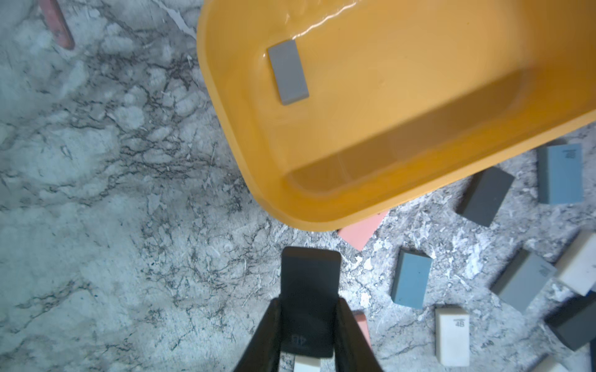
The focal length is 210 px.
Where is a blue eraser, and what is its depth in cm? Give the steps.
Location: (413, 270)
Edge pixels: (405, 305), (416, 252)
Apparent span = √((416 − 405)² + (305 − 252)²) = 54 px
Actual span ≈ 4.5 cm
Distance = focal length × actual span ÷ apparent span = 210 × 4.5 ÷ 54 = 17.5 cm
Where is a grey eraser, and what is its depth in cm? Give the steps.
Location: (284, 57)
Edge pixels: (274, 76), (302, 68)
Apparent span = √((302 − 274)² + (76 − 68)²) = 29 px
Actual span ≈ 2.4 cm
Distance = focal length × actual span ÷ apparent span = 210 × 2.4 ÷ 29 = 17.4 cm
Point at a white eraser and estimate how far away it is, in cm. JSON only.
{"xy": [452, 318], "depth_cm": 17.8}
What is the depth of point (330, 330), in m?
0.082
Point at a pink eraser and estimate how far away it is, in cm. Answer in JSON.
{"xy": [357, 233], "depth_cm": 18.1}
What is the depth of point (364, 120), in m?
0.179
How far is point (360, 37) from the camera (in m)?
0.175
